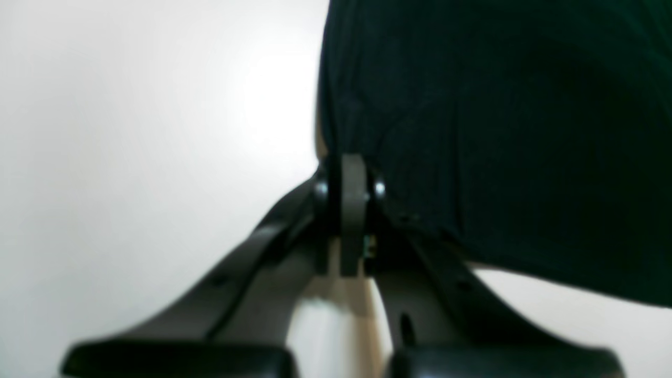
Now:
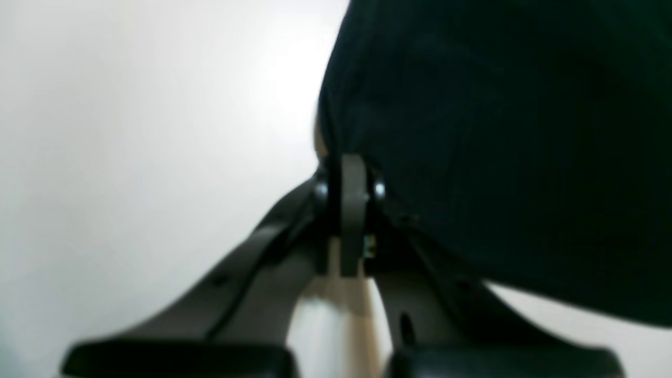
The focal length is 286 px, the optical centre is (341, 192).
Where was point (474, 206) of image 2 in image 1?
[456, 235]
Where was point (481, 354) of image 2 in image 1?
on the gripper
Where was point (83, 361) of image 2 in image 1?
on the gripper
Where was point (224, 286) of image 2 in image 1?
on the gripper
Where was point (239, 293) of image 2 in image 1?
on the gripper
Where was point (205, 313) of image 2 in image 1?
on the gripper
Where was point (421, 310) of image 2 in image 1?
on the gripper
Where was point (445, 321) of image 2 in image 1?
on the gripper
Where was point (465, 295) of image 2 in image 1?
on the gripper
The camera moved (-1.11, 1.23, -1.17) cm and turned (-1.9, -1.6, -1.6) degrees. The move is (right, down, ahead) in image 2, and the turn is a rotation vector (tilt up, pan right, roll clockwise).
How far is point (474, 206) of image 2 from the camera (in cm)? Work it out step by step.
Match in image 1: (456, 235)
Lens distortion: small
Without the rotation = (456, 235) rotated by (1.9, 1.6, 1.6) degrees = (464, 229)
Disparity in y = 229 - 206 = 23 px
Pixels from centre = 229 - 192 = 37 px
Depth = (focal length × move down - pixels from centre × move ahead) / disparity = (286 × 1.23 - 37 × (-1.17)) / 23 = (351.78 - (-43.29)) / 23 = 395.07 / 23 = 17.2 cm
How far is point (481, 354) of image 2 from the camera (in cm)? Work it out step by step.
Match in image 1: it moves with the camera, so can't triangulate
Depth by eye ≈ 4.0 cm
